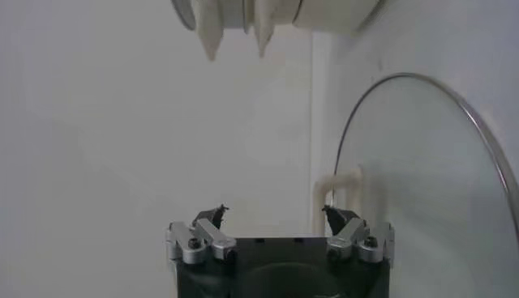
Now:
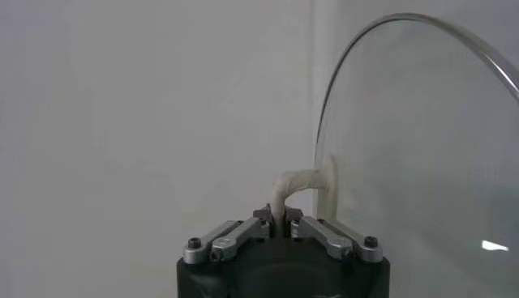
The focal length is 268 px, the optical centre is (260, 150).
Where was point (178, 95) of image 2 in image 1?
[187, 130]
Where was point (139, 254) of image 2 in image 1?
[144, 274]
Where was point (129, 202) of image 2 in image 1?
[139, 225]
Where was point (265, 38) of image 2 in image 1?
[263, 84]
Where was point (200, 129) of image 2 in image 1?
[205, 161]
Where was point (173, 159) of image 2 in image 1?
[180, 187]
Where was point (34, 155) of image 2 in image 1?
[58, 181]
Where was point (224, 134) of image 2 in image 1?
[226, 166]
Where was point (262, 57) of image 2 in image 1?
[260, 99]
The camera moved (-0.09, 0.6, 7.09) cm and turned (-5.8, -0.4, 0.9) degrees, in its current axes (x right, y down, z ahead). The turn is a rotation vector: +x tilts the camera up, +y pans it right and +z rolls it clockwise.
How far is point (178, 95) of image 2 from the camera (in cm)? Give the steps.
In image 1: (187, 130)
Lens distortion: small
Without the rotation = (187, 130) rotated by (5.8, 0.4, -0.9) degrees = (188, 104)
Disparity in x = 188 - 178 = 10 px
Pixels from centre = 188 - 260 = -72 px
Depth = (focal length · move right - pixels from centre · move ahead) / disparity = (268 · (-0.09) - (-72) · 7.09) / 10 = (-24.12 - (-510.48)) / 10 = 486.36 / 10 = 48.6 cm
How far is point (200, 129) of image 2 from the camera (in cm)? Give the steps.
In image 1: (205, 161)
Lens distortion: small
Without the rotation = (205, 161) rotated by (5.8, 0.4, -0.9) degrees = (207, 135)
Disparity in x = 207 - 200 = 7 px, too small to triangulate
Estimated depth ≈ 50.1 cm
